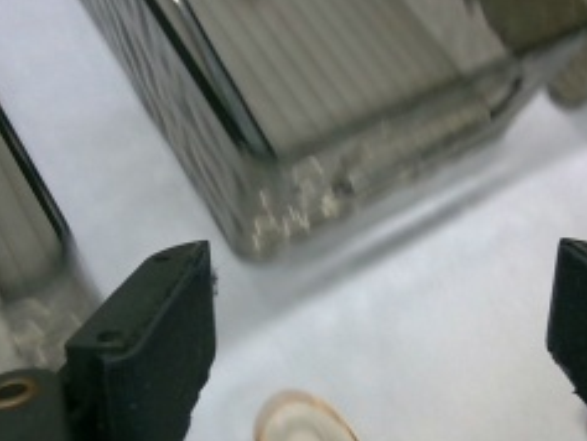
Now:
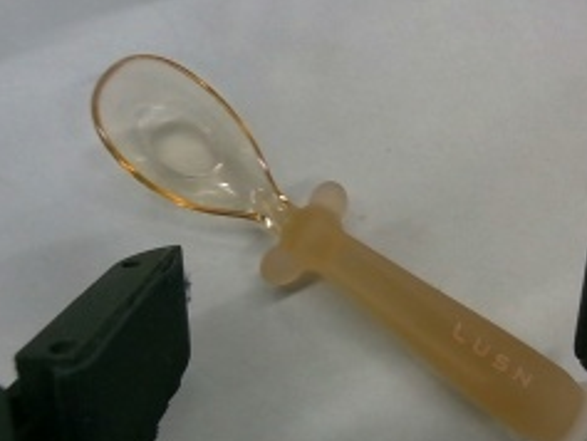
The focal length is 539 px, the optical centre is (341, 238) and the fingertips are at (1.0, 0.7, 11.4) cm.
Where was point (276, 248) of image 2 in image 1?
out of view
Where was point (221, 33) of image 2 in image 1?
[314, 345]
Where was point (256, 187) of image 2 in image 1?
out of view
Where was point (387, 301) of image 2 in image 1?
out of view
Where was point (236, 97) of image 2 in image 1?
[334, 398]
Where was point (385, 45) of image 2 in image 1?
[424, 333]
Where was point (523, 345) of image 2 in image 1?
out of view
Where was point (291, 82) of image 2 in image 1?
[366, 375]
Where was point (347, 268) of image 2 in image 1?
out of view
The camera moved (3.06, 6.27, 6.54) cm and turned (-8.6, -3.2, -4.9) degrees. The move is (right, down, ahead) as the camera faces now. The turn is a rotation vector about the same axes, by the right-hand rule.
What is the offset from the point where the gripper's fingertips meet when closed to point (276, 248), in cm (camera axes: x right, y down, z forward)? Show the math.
In image 1: out of view, so can't triangulate
Estimated depth: about 12.2 cm
Right of the camera = (x - centre x) * depth / focal length = (276 - 341) * 12.2 / 539 = -1.5 cm
Down from the camera = (y - centre y) * depth / focal length = (248 - 238) * 12.2 / 539 = 0.2 cm
From the fingertips = (right, down, depth) - fingertips = (-1.5, 0.2, 12.2) - (1.0, 0.7, 11.4) = (-2.5, -0.5, 0.8) cm
If I closed now, would that point be between the fingertips? maybe
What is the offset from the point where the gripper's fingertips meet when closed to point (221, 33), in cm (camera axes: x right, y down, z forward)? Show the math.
In image 1: (314, 345)
Lens distortion: small
Corrected for the turn = (314, 345) rotated by (8.6, 3.2, 4.9) degrees = (339, 261)
Shift in y = 261 - 33 = 228 px
Pixels from centre = 261 - 238 = 23 px
Depth = (focal length * move down - pixels from centre * move ahead) / shift = (539 * 6.27 - 23 * 6.54) / 228 = (3379.53 - 150.42) / 228 = 3229.11 / 228 = 14.2 cm
Right of the camera = (x - centre x) * depth / focal length = (221 - 341) * 14.2 / 539 = -3.2 cm
Down from the camera = (y - centre y) * depth / focal length = (33 - 238) * 14.2 / 539 = -5.4 cm
From the fingertips = (right, down, depth) - fingertips = (-3.2, -5.4, 14.2) - (1.0, 0.7, 11.4) = (-4.2, -6.1, 2.8) cm
If I closed now, would that point be between the fingertips? no
